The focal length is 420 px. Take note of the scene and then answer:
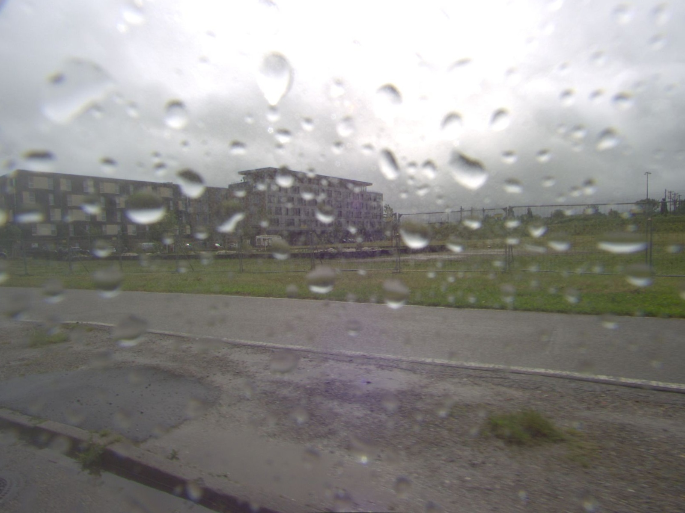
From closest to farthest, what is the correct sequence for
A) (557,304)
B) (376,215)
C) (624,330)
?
1. (624,330)
2. (557,304)
3. (376,215)

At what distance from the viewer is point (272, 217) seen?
48.8 meters

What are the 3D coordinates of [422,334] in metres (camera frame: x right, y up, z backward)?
(1.12, -1.05, -5.82)

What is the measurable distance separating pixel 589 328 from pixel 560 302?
1872 mm

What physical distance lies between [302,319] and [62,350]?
348 centimetres

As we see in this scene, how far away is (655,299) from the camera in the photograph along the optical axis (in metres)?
7.20

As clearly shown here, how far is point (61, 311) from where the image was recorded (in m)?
9.57

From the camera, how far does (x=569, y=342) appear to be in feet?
16.7

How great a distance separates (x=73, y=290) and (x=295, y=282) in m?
6.95

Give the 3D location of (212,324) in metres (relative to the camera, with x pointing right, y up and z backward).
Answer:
(-2.21, -1.11, -7.18)

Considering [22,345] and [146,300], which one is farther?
[146,300]

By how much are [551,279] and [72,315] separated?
10.8 meters

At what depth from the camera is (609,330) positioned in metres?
5.45

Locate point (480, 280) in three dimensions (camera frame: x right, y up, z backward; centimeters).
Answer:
(358, -59, -1078)

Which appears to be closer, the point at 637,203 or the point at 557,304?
the point at 557,304

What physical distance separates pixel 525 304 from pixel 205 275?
38.4ft

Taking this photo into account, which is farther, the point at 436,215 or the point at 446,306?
the point at 436,215

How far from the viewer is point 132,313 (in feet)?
27.9

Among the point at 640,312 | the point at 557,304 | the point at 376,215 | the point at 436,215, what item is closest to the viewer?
the point at 640,312

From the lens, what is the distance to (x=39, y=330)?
22.5 feet

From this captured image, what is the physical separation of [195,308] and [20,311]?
4318 millimetres

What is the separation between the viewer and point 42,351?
6061 mm

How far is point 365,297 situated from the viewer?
29.1 ft
